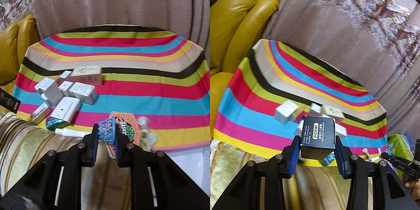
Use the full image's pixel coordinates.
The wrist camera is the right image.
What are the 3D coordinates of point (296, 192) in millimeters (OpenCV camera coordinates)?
(-30, 138, 112)

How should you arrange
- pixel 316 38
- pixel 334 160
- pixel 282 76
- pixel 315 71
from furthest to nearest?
1. pixel 315 71
2. pixel 316 38
3. pixel 282 76
4. pixel 334 160

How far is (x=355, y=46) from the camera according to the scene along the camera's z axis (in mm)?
550

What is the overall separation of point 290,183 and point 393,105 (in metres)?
1.25

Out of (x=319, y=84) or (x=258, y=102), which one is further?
(x=319, y=84)

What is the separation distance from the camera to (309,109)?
39.5 cm

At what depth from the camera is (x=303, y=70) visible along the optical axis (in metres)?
0.60

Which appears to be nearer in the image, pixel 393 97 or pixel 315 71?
pixel 315 71

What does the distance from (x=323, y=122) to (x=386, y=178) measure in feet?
0.29

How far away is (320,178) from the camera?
158 mm

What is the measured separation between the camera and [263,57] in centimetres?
31.1

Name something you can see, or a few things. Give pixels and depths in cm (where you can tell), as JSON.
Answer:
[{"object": "black DORMI box", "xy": [319, 134], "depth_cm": 10.4}, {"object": "striped cloth", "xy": [256, 103], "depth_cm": 27.3}, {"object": "yellow leather sofa", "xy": [213, 48]}]

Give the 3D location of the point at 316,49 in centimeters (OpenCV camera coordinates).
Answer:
(1.0, -36.3, 57.5)

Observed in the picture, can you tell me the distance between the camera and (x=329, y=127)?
112 millimetres

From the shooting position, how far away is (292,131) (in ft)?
0.91

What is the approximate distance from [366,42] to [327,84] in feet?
1.39

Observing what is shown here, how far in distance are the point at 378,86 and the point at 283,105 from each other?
0.81m

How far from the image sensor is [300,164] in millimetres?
208
